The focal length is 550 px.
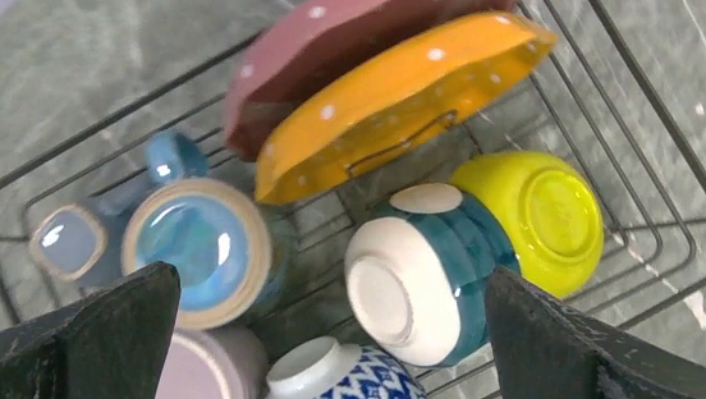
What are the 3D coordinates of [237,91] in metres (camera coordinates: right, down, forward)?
(-0.059, -0.055, 0.281)

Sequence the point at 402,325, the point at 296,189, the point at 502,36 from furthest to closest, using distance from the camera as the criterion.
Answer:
1. the point at 296,189
2. the point at 402,325
3. the point at 502,36

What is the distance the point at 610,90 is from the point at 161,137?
1.099 ft

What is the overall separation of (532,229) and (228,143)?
0.603 ft

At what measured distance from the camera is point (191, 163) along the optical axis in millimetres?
335

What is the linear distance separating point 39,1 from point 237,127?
1.000 ft

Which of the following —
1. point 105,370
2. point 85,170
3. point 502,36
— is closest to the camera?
point 105,370

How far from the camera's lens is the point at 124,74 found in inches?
18.30

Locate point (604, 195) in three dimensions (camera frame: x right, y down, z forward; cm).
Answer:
(19.3, -0.3, 42.2)

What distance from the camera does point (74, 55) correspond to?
470 mm

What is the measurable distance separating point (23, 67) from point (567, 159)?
0.460 metres

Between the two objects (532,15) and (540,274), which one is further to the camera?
(532,15)

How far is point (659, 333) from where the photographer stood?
40.9cm

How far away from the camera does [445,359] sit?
1.035 ft

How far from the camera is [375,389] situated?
1.022ft

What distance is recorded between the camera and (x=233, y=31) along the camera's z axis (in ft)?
1.512

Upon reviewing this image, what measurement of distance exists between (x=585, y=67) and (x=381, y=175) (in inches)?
7.11

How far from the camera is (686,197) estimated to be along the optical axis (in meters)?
0.418

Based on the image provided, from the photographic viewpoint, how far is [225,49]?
460 millimetres

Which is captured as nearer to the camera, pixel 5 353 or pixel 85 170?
pixel 5 353

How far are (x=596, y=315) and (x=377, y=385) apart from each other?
7.81 inches

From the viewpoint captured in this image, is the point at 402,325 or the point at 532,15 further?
the point at 532,15

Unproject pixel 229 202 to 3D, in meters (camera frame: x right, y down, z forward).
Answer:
(-0.068, 0.002, 0.304)
